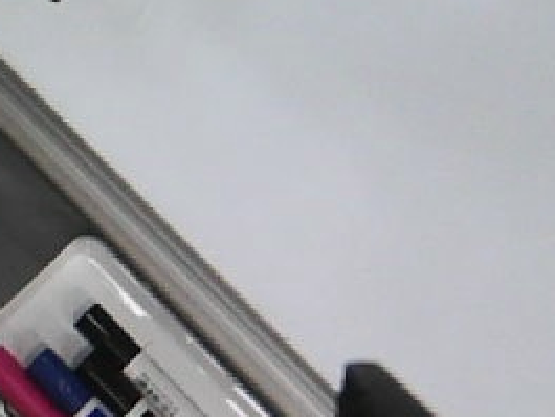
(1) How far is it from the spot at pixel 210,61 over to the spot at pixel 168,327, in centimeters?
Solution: 19.2
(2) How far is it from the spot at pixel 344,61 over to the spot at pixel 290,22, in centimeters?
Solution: 2.0
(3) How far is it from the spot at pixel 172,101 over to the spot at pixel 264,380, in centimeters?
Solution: 9.2
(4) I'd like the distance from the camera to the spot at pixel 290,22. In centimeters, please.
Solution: 29.9
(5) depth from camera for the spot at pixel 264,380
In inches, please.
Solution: 12.9
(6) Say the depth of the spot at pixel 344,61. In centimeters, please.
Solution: 29.7
